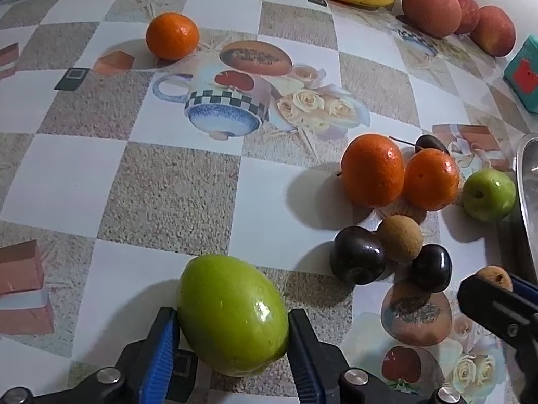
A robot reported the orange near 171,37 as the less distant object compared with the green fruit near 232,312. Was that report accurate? no
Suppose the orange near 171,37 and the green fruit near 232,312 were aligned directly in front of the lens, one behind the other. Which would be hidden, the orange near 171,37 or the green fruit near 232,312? the orange
